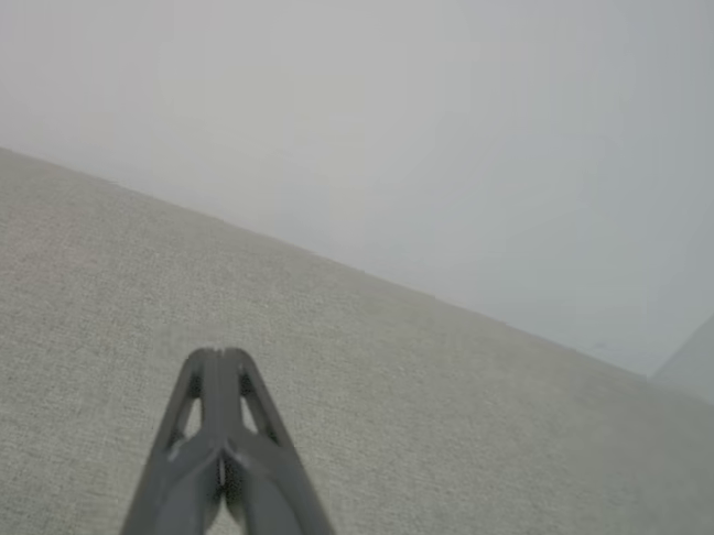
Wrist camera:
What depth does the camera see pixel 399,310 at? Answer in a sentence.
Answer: I'd estimate 445mm.
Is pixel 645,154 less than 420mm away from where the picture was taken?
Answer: No.
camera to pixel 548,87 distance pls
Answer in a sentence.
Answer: That's 605mm.
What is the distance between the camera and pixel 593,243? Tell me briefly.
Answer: Roughly 708mm from the viewpoint.
